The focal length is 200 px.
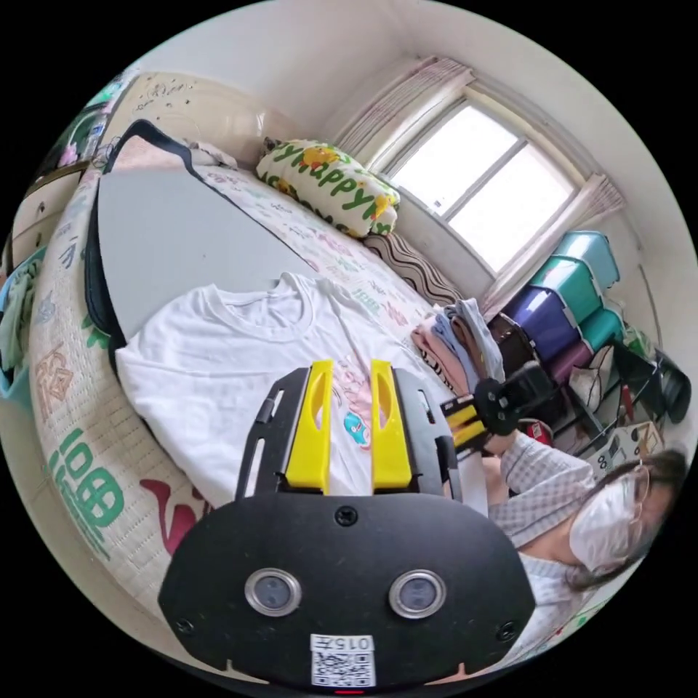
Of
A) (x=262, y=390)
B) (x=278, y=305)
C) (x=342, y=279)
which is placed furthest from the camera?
(x=342, y=279)

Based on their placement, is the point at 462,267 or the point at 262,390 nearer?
the point at 262,390

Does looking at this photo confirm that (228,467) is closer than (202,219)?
Yes

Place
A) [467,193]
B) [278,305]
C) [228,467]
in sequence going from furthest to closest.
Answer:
[467,193], [278,305], [228,467]

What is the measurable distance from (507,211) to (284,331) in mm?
2464

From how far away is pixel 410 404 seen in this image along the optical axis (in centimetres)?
8.8

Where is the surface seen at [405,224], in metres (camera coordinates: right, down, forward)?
(0.520, -1.248, 1.673)

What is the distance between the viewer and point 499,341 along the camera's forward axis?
1.18 m

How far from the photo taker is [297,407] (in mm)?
86

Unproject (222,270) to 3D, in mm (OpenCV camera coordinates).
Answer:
(-246, -164, 327)

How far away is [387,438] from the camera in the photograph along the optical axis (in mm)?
74

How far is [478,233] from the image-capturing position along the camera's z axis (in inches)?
63.48

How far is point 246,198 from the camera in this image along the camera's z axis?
722mm

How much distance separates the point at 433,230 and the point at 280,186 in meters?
1.40

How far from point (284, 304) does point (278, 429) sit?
34.3cm

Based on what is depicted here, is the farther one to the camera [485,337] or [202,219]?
[485,337]

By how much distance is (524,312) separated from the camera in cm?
117.4

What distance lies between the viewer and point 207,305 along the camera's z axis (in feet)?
0.85

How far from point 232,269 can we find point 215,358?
0.735 feet

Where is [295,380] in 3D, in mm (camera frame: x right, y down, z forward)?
(-28, 13, 100)

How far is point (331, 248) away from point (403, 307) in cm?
42.7

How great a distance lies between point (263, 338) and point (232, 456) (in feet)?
0.58

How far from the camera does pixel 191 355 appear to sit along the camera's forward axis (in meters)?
0.20
